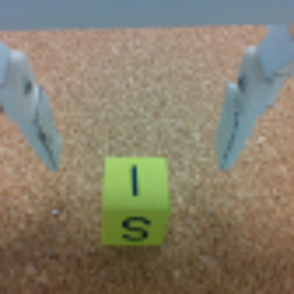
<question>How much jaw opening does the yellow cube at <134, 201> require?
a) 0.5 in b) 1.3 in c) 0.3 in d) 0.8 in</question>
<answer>b) 1.3 in</answer>
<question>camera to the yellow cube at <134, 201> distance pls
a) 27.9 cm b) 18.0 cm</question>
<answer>b) 18.0 cm</answer>
